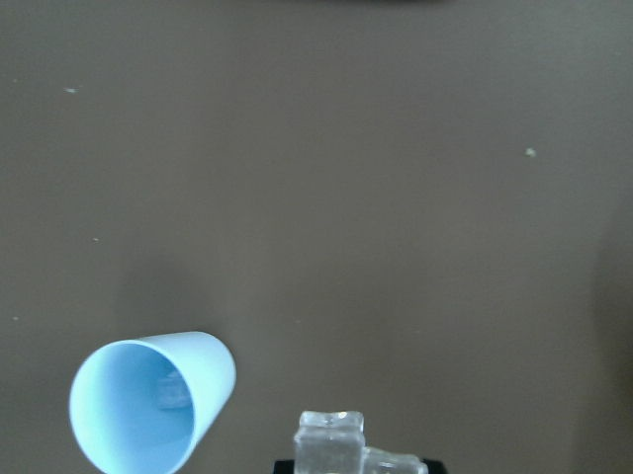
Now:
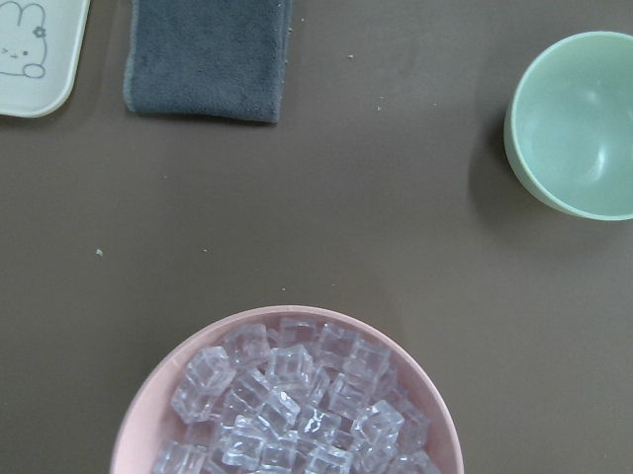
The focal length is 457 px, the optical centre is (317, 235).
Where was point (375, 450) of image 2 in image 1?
out of view
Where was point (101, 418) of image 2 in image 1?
[537, 358]
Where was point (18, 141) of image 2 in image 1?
[421, 17]
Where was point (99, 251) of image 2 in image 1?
[530, 151]
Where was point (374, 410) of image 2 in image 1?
out of view
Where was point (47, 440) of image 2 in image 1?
[468, 380]
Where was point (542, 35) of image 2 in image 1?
out of view
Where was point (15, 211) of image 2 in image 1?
[420, 103]
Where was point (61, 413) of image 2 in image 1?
[485, 348]
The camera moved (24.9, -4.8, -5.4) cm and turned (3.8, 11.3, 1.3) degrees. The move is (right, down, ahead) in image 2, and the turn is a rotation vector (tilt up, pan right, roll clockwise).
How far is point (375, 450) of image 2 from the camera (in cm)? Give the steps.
Match in image 1: out of view, so can't triangulate
Depth by eye ≈ 28.8 cm
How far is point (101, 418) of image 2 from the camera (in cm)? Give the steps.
Match in image 1: (537, 358)
Lens distortion: small
With the camera's turn undone = (537, 358) rotated by (-3.8, -11.3, -1.3) degrees = (440, 377)
Disparity in x = 440 - 101 = 339 px
Pixels from centre = 440 - 317 = 123 px
Depth = (focal length * move right - pixels from centre * move ahead) / disparity = (457 * 24.9 - 123 * (-5.4)) / 339 = (11379.3 - (-664.2)) / 339 = 12043.5 / 339 = 35.5 cm
